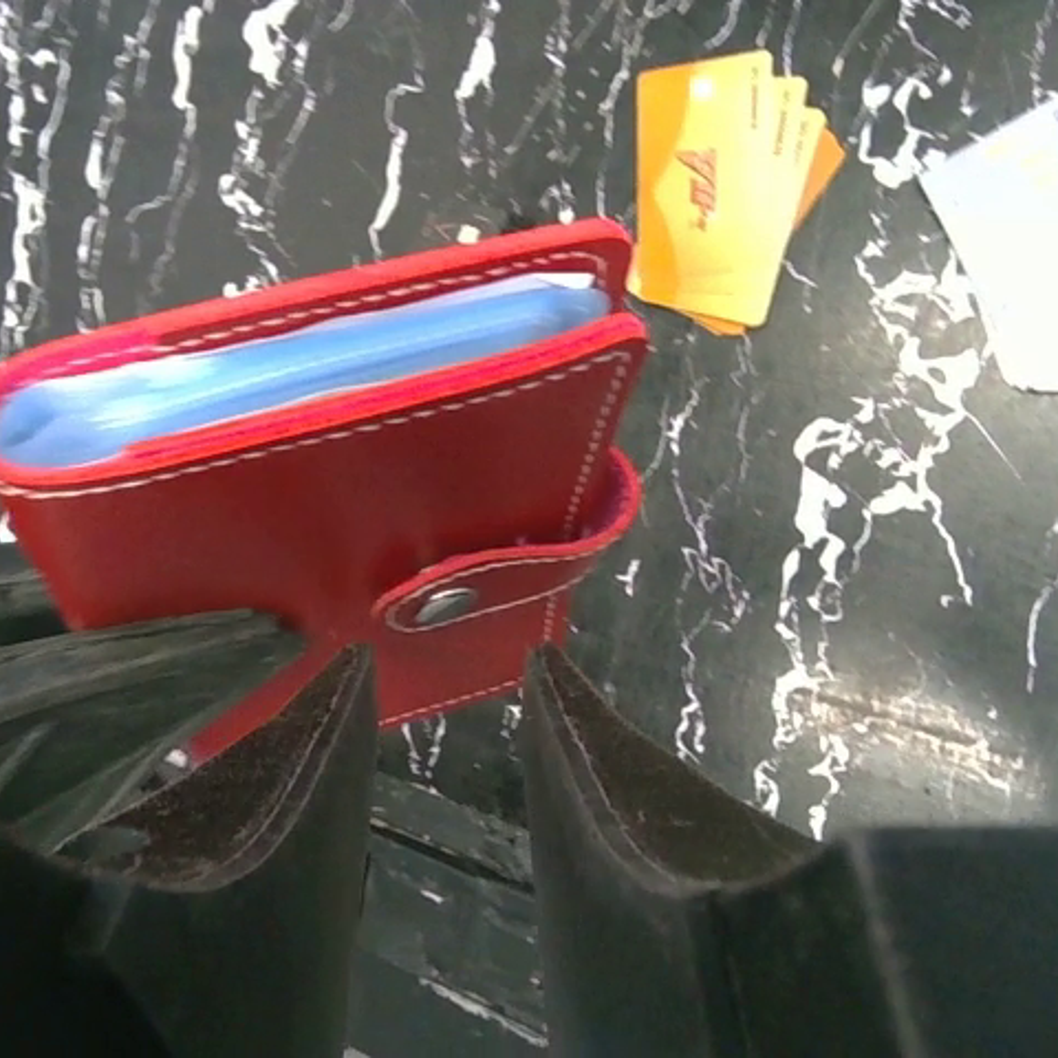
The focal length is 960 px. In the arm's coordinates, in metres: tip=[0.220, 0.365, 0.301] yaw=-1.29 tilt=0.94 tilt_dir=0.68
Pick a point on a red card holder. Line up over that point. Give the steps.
Red card holder: pixel (400, 512)
Going straight down, the gripper lands at: (481, 649)
Error right in the image ≈ 0.006 m (measured in the arm's xy plane; from this camera angle, the point appears left of the landing spot)
Error up in the image ≈ 0.024 m
Image right, in the arm's axes = (cos(yaw), sin(yaw)) = (cos(-1.29), sin(-1.29)) = (0.277, -0.961)
Image up, in the arm's axes = (-sin(yaw), cos(yaw)) = (0.961, 0.277)
Move = error right × image right + error up × image up = 0.006 × (0.277, -0.961) + 0.024 × (0.961, 0.277) = (0.025, 0.001) m
Target = tip + move = (0.220, 0.365) + (0.025, 0.001) = (0.245, 0.366) m
Length of the move = √(0.025² + 0.001²) = 0.025 m
Lined up before moving (within 0.02 m)? 0.025 ≥ 0.02, so no
